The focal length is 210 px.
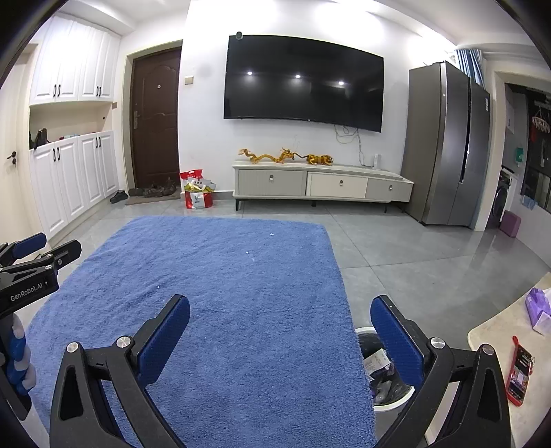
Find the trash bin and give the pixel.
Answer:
(380, 375)

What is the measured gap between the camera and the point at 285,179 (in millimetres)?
1793

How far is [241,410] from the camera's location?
0.168 meters

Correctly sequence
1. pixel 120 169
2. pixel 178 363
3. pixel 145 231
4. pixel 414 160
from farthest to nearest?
pixel 120 169
pixel 414 160
pixel 145 231
pixel 178 363

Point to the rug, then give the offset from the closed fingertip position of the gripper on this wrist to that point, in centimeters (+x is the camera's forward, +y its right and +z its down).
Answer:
(241, 276), offset (24.5, -7.0, 3.7)

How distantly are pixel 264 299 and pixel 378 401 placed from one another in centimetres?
48.6

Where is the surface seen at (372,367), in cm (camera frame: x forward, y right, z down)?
(46.8, 25.6, 36.6)

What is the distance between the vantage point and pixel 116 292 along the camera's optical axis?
0.299 m

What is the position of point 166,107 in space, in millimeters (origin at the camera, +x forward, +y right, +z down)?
(2075, -1453, -1644)

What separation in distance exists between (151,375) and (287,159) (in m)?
2.010

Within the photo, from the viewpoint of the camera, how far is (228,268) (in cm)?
39.3

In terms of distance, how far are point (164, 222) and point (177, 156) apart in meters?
2.343

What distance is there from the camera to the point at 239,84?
1.535m

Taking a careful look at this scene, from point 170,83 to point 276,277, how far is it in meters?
2.891

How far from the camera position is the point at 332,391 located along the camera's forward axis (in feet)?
0.622

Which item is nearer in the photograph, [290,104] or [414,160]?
[290,104]

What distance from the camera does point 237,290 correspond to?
343mm

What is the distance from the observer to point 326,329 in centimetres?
27.5

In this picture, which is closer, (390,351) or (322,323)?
(390,351)
